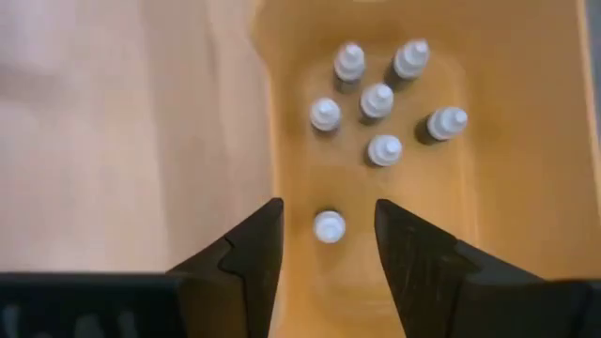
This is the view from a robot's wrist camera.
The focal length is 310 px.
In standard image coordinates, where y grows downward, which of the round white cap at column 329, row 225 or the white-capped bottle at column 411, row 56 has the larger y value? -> The round white cap
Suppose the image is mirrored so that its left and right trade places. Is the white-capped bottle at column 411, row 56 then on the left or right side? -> Left
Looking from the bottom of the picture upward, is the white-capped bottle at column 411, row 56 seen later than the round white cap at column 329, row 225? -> Yes
